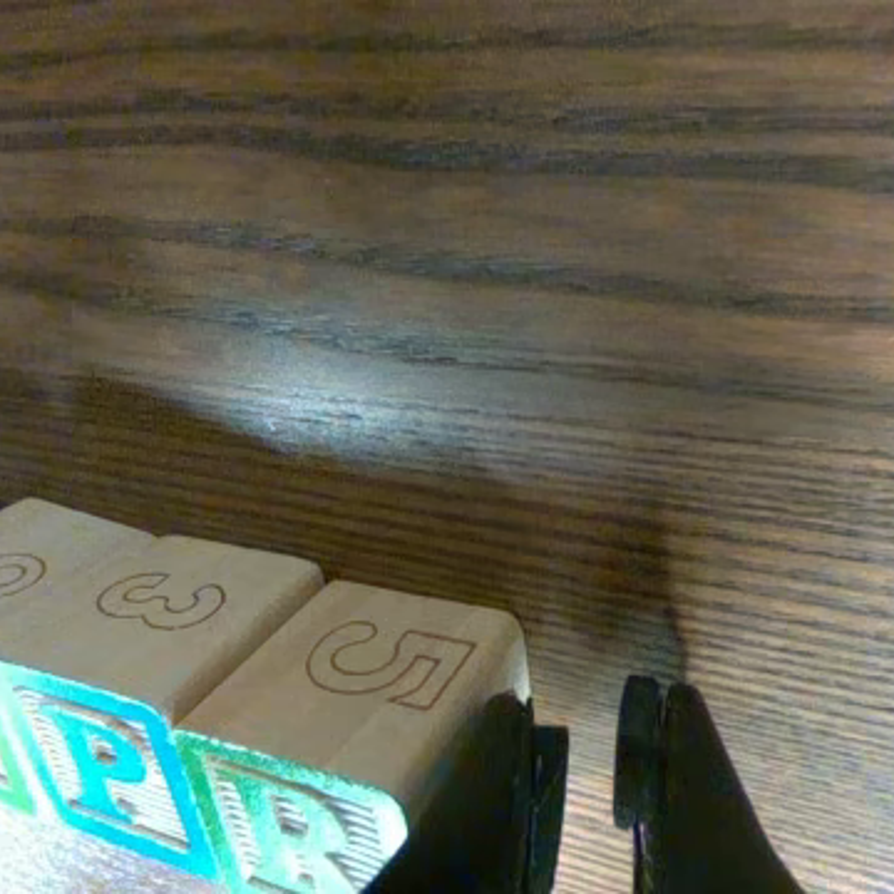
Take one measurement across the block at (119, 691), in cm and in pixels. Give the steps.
True size ≈ 3.9 cm
Endpoints: (71, 823), (175, 538)
Size in the image = √((175 − 71)² + (823 − 538)²) = 303 px
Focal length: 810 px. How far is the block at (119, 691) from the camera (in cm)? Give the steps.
Depth = focal length × true size ÷ size in the image = 810 × 3.9 ÷ 303 = 10.4 cm
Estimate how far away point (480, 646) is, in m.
0.098
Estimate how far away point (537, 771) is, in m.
0.089
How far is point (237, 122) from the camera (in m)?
0.088
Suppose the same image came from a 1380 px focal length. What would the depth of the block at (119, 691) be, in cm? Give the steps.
Depth = focal length × true size ÷ size in the image = 1380 × 3.9 ÷ 303 = 17.8 cm
